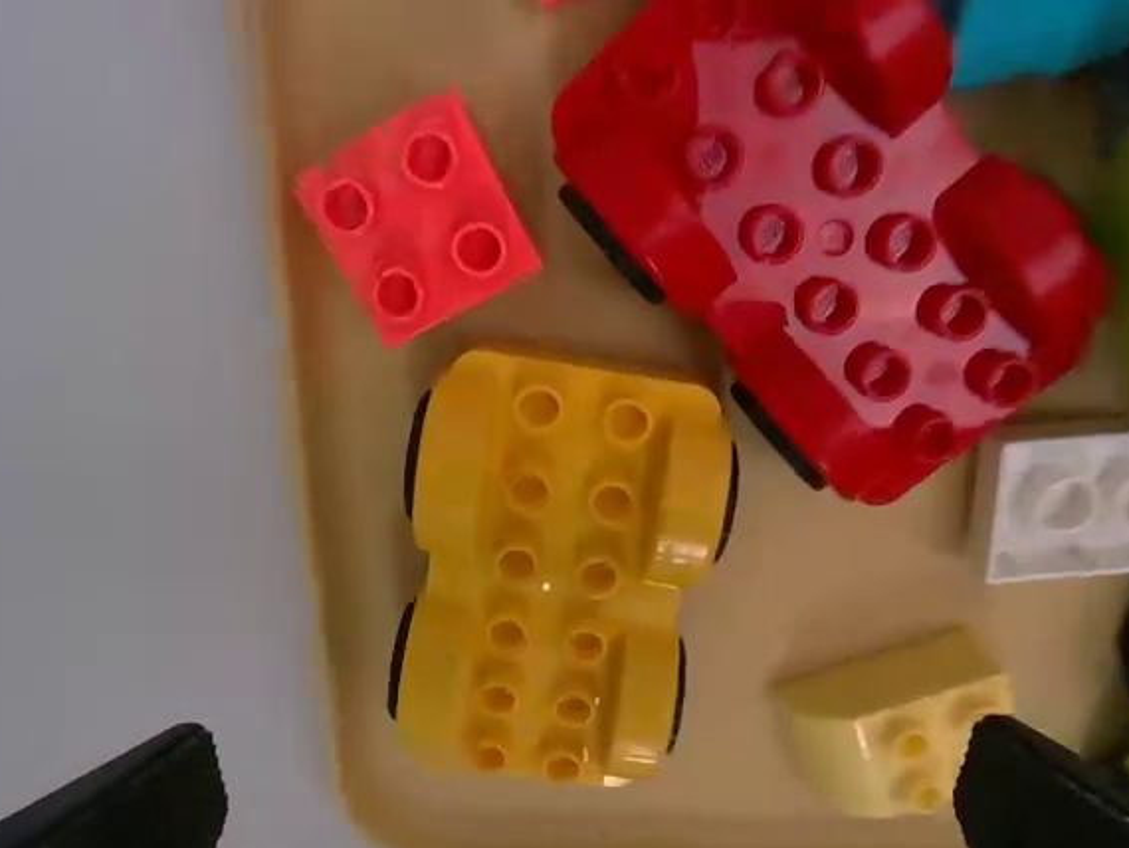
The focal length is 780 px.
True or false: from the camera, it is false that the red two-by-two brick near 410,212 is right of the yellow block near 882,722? true
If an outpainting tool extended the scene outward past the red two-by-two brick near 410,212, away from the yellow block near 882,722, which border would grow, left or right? left
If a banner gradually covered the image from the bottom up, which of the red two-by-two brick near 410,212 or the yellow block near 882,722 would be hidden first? the yellow block
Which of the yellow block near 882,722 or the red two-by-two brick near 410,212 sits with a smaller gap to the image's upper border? the red two-by-two brick
